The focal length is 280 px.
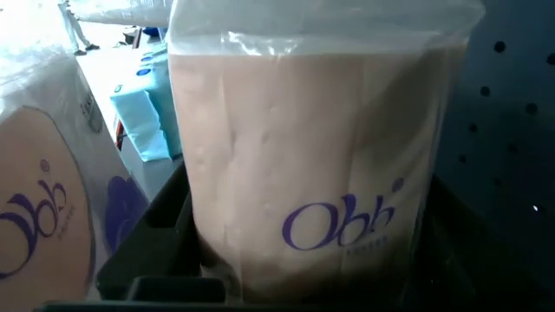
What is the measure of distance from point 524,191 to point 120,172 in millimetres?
251

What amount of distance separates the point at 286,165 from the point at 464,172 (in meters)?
0.19

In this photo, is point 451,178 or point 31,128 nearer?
point 31,128

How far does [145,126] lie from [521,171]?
1.251ft

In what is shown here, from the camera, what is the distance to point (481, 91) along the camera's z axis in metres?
0.18

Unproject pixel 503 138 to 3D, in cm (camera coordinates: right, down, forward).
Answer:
(14.3, -1.1, 17.7)

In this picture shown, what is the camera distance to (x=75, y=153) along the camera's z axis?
141mm

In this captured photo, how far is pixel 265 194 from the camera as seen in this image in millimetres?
70

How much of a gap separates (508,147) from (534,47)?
5.8 cm

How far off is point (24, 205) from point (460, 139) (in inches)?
9.74

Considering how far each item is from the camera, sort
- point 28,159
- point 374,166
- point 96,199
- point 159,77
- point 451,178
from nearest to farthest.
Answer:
point 374,166, point 28,159, point 96,199, point 451,178, point 159,77

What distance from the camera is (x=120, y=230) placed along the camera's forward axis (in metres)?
0.16

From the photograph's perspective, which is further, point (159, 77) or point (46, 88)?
point (159, 77)

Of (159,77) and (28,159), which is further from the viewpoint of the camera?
(159,77)

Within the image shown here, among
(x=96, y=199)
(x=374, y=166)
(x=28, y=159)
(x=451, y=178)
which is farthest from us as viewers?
(x=451, y=178)

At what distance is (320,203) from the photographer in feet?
0.23

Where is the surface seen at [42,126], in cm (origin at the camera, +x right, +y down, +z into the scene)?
(-10.2, -1.3, 12.5)

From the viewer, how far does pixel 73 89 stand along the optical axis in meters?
0.16

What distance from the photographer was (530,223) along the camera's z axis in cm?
17.2

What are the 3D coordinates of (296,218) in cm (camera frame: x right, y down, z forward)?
(0.5, 1.6, 7.2)

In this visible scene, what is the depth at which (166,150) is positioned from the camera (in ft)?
1.31

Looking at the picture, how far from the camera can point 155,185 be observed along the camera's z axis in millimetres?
362

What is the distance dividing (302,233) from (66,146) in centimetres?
12.6
